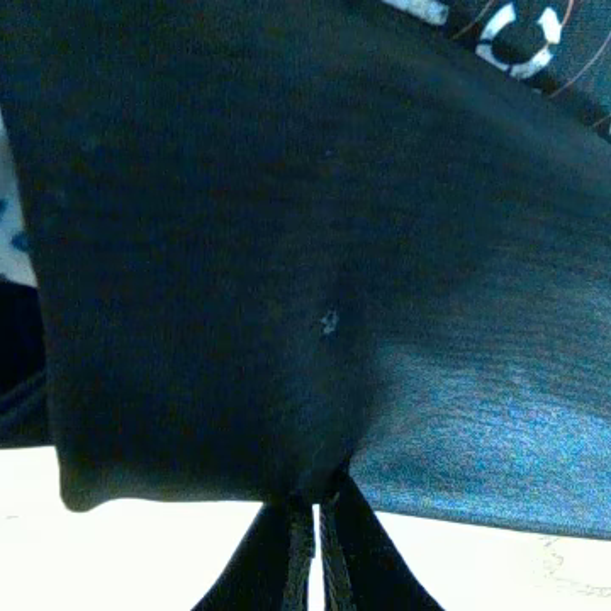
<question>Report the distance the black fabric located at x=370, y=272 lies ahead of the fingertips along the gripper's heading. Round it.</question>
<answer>1 centimetre</answer>
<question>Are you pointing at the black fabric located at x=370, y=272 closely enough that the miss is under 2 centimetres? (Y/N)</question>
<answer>N</answer>
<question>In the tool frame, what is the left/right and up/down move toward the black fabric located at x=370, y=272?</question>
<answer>0.9 centimetres right, then 3.9 centimetres up</answer>
